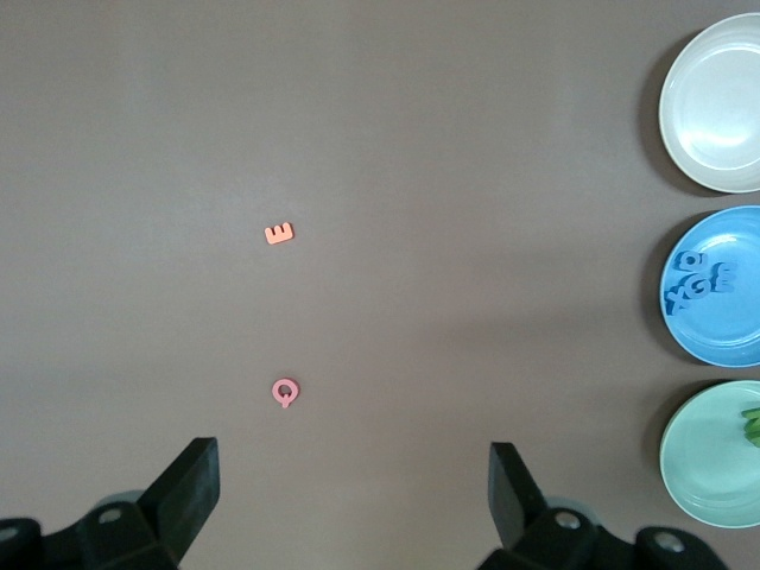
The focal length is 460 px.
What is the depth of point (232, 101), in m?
0.557
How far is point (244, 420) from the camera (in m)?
0.610
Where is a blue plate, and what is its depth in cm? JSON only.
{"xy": [710, 273], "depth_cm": 56.7}
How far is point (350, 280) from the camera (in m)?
0.583
